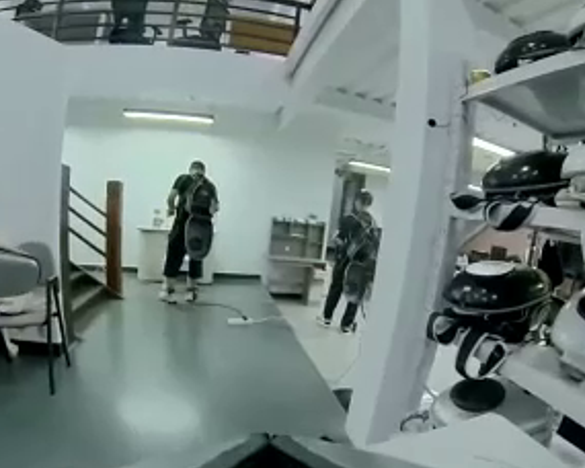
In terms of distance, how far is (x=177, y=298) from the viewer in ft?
11.085

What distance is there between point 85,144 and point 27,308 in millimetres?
3552

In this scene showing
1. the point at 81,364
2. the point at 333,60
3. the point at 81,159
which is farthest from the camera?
the point at 81,159

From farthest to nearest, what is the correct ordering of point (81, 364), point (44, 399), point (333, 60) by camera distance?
point (333, 60) → point (81, 364) → point (44, 399)

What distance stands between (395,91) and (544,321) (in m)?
2.999

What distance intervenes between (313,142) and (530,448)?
4.849m

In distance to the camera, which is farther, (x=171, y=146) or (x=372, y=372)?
(x=171, y=146)

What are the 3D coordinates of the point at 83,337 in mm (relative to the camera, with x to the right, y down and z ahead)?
(-1647, 768, 2045)

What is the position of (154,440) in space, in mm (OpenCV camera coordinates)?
(-643, 949, 1169)

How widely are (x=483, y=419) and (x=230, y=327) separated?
255.7 centimetres

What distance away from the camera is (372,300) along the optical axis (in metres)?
1.329

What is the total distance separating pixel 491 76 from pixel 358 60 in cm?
193.6

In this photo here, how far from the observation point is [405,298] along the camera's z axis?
3.735 ft

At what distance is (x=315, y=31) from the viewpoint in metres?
2.496

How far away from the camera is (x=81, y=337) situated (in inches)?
80.30

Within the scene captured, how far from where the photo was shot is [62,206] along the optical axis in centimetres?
177.5

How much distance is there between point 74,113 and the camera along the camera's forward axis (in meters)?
3.900

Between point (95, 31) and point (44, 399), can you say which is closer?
point (44, 399)

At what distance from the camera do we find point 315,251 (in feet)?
16.278

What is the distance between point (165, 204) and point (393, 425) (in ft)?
13.548

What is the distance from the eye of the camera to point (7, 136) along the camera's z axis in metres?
1.538

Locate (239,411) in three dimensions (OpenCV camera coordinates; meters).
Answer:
(-0.289, 0.969, 1.512)

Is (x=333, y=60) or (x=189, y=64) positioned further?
(x=189, y=64)
